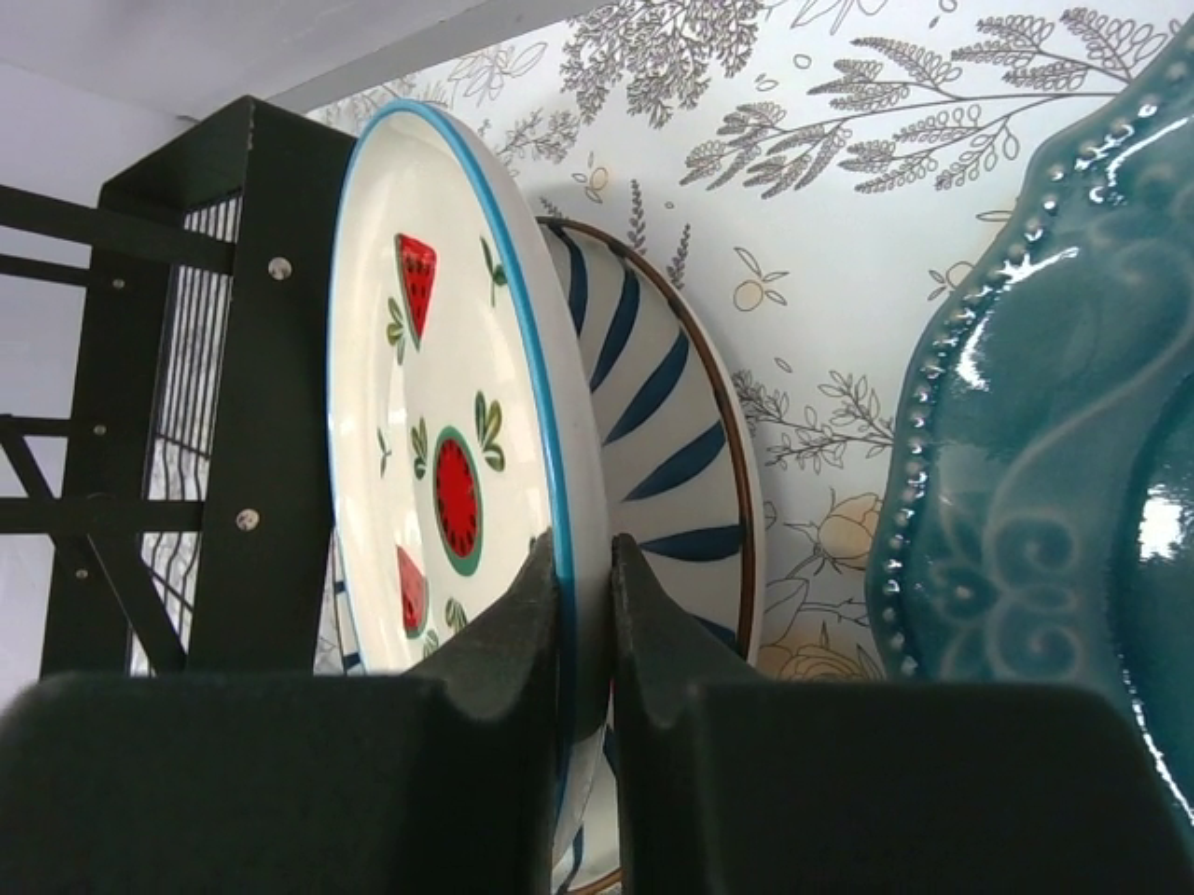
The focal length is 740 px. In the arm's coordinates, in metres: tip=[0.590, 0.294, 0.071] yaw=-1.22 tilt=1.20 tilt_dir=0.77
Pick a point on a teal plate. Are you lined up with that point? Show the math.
Teal plate: at (1034, 554)
Going straight down, the gripper lands at: (701, 552)
Gap right in the image ≈ 0.072 m
Gap up in the image ≈ -0.002 m
Image right, in the arm's axes = (cos(yaw), sin(yaw)) = (cos(-1.22), sin(-1.22)) = (0.344, -0.939)
Image up, in the arm's axes = (-sin(yaw), cos(yaw)) = (0.939, 0.344)
Move = gap right × image right + gap up × image up = 0.072 × (0.344, -0.939) + (-0.002) × (0.939, 0.344) = (0.023, -0.068) m
Goal = tip + move = (0.590, 0.294) + (0.023, -0.068) = (0.613, 0.226) m
Length of the move = √(0.023² + (-0.068)²) = 0.072 m
Lined up (within 0.02 m)? 0.072 ≥ 0.02, so no
